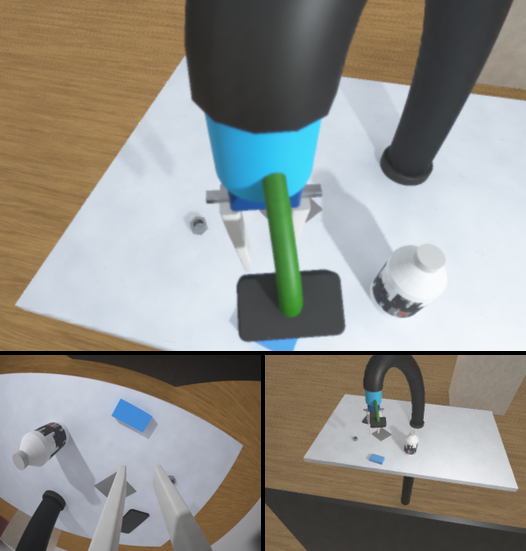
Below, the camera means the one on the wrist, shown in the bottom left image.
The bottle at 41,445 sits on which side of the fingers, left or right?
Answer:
left
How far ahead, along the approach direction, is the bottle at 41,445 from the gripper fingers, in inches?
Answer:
2.2 in
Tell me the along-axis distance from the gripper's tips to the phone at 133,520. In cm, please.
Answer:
15.0 cm
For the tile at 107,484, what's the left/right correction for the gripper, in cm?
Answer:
left 7.0 cm
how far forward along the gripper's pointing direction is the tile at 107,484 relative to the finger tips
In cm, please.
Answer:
15.4 cm
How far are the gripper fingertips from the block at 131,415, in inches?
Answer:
5.6 in
